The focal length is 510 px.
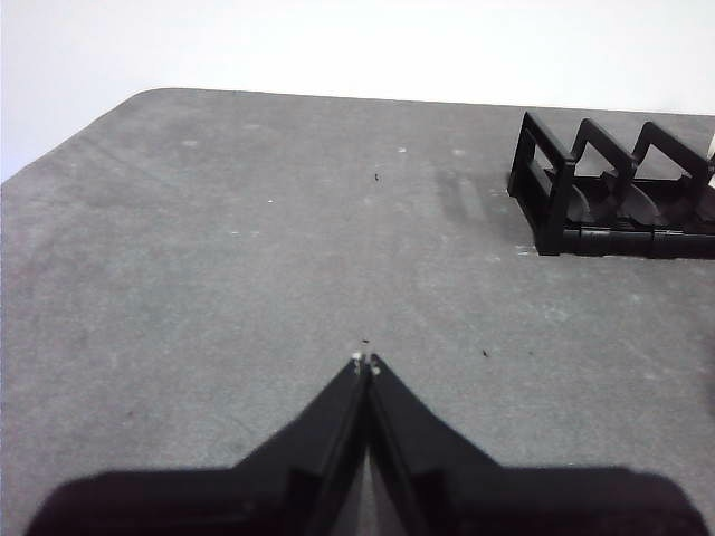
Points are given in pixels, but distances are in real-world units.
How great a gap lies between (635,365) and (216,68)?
650mm

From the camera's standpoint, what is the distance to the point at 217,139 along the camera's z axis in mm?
576

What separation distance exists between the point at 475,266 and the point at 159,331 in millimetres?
223

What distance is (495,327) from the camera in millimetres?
323

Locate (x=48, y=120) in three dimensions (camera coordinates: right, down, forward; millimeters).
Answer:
(-468, -220, 752)

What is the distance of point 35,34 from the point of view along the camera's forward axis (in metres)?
0.689

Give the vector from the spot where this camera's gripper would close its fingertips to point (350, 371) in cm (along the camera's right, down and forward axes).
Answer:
(-0.4, -0.3, -1.4)

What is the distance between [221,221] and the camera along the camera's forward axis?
16.56 inches

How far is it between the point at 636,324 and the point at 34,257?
0.417 metres

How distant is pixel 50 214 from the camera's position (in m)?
0.419

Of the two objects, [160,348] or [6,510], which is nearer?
[6,510]

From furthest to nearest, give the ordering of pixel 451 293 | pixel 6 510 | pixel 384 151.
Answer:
1. pixel 384 151
2. pixel 451 293
3. pixel 6 510

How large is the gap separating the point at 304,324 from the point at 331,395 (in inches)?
8.46

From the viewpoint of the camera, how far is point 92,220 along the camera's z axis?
41.3cm

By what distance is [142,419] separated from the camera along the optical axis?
0.832 ft

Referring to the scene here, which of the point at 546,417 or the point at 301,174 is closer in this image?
the point at 546,417

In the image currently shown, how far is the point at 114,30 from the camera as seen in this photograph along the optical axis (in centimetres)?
68.9

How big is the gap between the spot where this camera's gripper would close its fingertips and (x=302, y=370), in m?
0.159

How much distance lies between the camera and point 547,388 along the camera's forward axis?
28.2cm

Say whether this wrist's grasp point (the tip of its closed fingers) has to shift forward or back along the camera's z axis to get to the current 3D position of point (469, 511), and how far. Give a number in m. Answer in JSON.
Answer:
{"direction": "back", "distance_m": 0.081}

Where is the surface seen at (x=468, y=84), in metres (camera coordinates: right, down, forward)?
(0.147, -0.264, 0.728)

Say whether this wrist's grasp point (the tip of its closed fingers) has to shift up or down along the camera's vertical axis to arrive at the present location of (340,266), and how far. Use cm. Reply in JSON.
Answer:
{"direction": "up", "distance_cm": 2.9}

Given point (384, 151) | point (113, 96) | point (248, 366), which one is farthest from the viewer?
point (113, 96)

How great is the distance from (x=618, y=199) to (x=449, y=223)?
0.424 feet

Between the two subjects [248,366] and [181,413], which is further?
[248,366]

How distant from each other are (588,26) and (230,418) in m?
0.694

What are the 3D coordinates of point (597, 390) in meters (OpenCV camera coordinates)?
(0.128, 0.067, 0.282)
